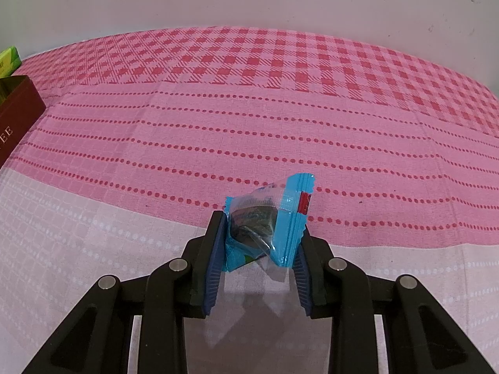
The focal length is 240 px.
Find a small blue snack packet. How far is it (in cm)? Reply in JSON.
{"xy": [267, 220], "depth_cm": 10.1}
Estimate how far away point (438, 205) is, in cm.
12.9
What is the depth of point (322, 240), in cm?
9.4
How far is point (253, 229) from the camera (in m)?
0.101
